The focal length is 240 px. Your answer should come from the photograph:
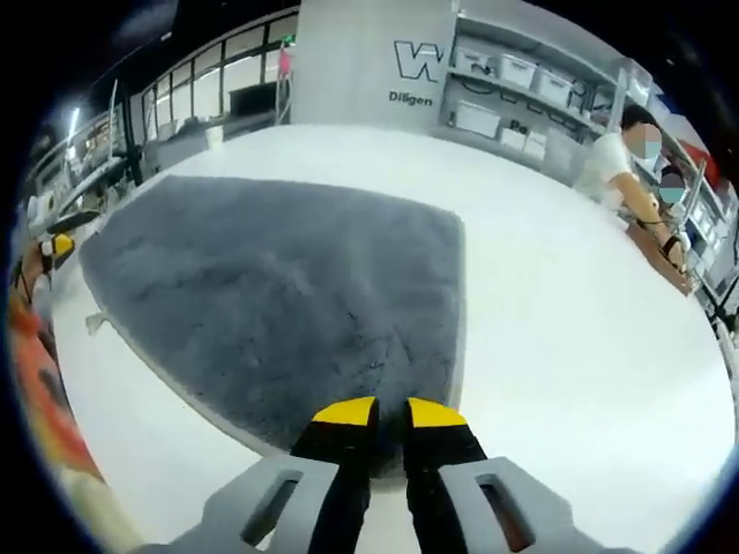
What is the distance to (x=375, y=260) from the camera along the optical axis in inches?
8.83

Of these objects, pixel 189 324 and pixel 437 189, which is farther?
pixel 437 189

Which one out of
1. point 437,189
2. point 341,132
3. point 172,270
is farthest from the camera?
point 341,132

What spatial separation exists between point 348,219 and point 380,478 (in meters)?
0.25

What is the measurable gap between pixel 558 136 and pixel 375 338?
1576 millimetres

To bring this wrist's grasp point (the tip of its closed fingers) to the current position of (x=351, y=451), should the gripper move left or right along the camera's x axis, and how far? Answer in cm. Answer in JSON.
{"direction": "left", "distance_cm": 2.1}

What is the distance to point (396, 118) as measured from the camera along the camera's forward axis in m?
2.18

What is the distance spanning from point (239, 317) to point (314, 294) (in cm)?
6.3

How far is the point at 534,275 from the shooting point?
25.2 cm

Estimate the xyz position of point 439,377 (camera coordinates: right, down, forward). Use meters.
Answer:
(0.037, 0.060, 0.149)

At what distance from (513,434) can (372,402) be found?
107mm

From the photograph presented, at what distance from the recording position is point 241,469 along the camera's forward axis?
9.3 centimetres

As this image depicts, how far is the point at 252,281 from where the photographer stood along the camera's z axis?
190 mm

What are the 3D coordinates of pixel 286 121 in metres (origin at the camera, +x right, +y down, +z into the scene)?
(-1.117, -1.941, 2.232)

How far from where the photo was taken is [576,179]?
1007 mm

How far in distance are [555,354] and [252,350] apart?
247 millimetres

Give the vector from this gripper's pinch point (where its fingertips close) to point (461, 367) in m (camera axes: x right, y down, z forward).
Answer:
(0.045, 0.002, 0.033)

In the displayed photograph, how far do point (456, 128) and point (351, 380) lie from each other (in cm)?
229.2

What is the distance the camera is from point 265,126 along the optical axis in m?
2.10

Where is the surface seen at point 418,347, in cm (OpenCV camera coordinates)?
(2.5, 4.2, 16.3)

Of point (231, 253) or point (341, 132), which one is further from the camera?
point (341, 132)

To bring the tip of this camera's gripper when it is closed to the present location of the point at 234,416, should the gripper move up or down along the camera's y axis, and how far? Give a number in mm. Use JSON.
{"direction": "down", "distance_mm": 23}

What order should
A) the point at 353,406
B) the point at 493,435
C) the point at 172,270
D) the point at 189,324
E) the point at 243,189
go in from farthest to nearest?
the point at 243,189 → the point at 172,270 → the point at 189,324 → the point at 493,435 → the point at 353,406

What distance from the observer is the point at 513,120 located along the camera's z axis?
5.959 feet

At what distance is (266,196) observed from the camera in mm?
310

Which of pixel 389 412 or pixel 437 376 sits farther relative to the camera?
pixel 437 376

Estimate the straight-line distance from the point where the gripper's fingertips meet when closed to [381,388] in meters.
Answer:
0.02
